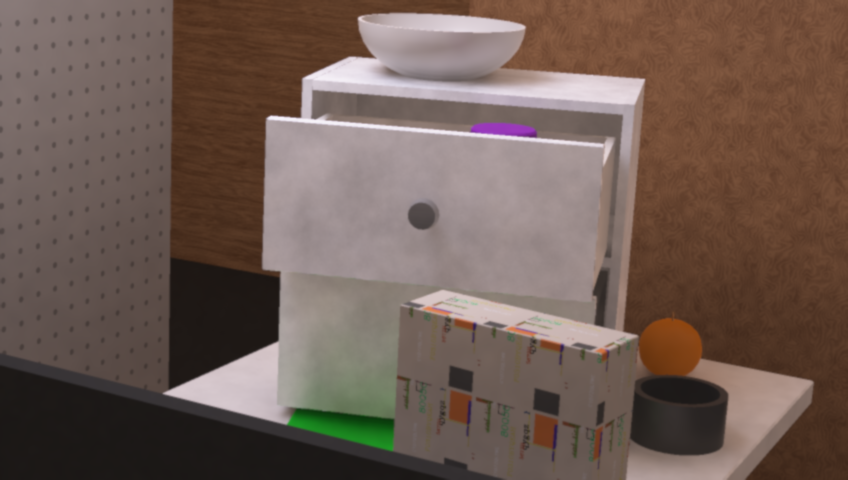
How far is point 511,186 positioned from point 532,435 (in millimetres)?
273

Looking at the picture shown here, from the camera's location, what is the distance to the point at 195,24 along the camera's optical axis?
14.267ft

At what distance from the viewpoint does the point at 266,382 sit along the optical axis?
1541mm

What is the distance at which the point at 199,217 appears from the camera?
447.5 centimetres

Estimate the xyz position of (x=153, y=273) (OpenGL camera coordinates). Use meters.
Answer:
(-0.362, -0.045, -2.011)

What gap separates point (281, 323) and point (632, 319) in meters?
0.683

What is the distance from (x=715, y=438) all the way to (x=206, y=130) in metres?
3.168

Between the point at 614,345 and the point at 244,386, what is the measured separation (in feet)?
1.848

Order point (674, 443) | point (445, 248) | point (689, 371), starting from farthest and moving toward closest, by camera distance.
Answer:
point (689, 371)
point (674, 443)
point (445, 248)

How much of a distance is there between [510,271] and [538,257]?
0.091ft

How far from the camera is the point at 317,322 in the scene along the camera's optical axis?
1418 mm

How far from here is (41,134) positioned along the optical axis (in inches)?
69.80

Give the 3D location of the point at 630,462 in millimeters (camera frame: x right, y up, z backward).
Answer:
(190, -204, -1381)

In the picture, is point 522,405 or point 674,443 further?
point 674,443

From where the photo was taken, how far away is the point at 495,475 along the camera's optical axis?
3.663ft

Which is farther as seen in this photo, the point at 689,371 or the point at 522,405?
the point at 689,371

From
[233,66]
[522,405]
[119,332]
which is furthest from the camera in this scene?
[233,66]

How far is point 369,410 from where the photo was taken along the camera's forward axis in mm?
1428

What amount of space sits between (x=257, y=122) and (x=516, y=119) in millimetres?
2744

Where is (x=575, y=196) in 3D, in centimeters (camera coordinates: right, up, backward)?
(12.9, 3.7, -128.1)

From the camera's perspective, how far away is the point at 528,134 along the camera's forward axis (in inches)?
53.97

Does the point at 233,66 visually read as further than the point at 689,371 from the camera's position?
Yes

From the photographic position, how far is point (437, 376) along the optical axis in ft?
3.712
